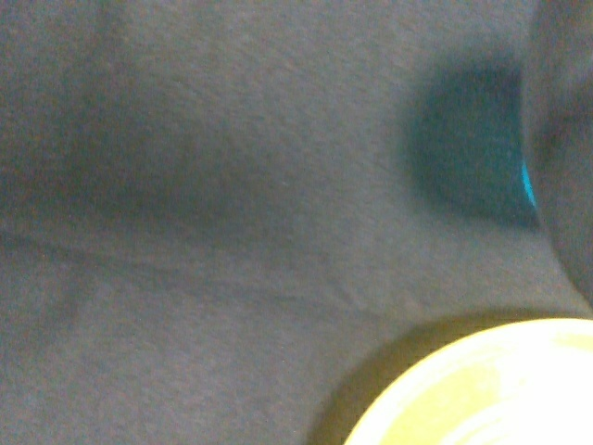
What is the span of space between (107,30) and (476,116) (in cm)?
15.9

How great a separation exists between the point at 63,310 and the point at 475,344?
0.558 feet

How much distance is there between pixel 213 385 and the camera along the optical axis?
23.9 centimetres

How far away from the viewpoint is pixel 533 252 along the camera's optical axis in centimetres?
23.6

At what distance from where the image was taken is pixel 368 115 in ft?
0.777

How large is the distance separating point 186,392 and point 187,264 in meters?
0.054

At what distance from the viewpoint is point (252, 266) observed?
0.782 ft

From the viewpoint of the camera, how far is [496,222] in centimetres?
23.6

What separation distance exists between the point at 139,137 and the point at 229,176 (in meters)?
0.041

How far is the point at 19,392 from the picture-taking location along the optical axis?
24.1 centimetres

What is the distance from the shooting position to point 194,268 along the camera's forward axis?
23.9cm

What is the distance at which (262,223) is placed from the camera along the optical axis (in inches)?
9.37

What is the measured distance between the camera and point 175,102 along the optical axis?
0.239 m

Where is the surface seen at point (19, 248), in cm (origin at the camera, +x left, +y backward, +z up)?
(11.8, -24.1, -1.1)

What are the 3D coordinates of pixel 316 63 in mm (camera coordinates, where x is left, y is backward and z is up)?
(-8, -237, 67)

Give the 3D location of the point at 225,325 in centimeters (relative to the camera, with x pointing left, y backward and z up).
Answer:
(3.1, -23.9, -4.3)

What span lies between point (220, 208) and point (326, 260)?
5.0 centimetres

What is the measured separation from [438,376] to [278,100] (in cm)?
13.2
